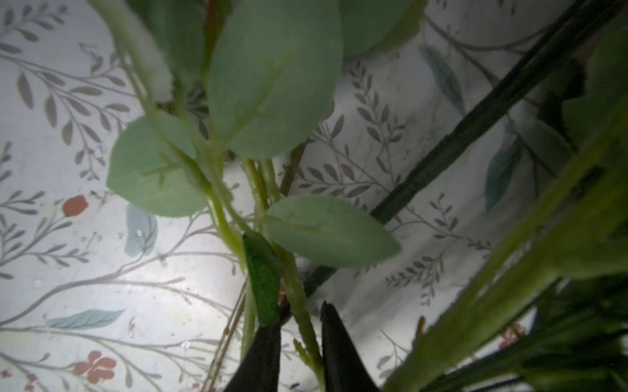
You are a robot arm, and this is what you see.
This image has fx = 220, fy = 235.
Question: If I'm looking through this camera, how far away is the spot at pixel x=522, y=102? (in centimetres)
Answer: approximately 9.9 cm

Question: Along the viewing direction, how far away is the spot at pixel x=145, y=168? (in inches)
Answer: approximately 2.7 in

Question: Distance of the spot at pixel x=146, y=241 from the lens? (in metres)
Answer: approximately 0.090 m

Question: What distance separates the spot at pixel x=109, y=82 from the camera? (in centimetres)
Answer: approximately 7.9 cm

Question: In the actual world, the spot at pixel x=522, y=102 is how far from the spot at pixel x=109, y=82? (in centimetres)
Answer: approximately 17.0 cm

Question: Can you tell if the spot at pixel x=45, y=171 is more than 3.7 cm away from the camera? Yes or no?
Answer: yes

